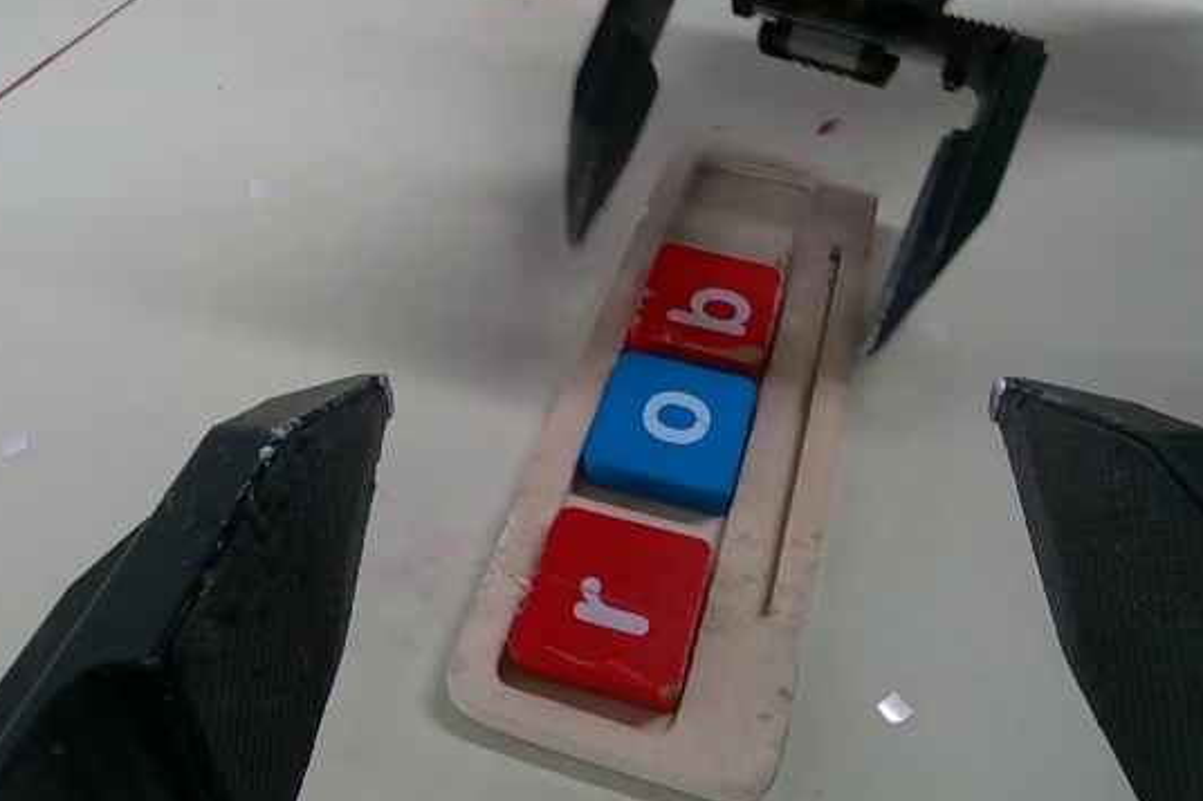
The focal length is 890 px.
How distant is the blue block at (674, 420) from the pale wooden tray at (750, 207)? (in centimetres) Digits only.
8.2
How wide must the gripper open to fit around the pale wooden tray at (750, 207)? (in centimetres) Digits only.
6.1
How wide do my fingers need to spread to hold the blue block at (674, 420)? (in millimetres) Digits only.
32
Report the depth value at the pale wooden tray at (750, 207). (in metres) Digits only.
0.243
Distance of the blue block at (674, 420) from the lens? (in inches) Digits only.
7.4
